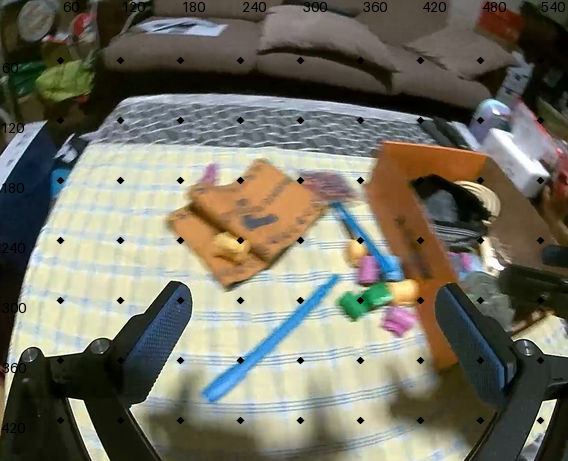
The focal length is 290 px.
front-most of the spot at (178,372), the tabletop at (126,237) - The spot at (178,372).
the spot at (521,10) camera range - 1.29 meters.
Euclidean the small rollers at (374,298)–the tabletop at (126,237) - 0.30 meters.
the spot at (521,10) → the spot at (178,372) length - 3.04 meters.
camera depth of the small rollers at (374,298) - 0.30 meters.
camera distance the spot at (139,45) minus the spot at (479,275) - 0.50 meters.
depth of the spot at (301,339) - 0.28 meters.
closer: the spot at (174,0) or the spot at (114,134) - The spot at (114,134).
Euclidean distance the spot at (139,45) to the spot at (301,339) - 1.08 meters.
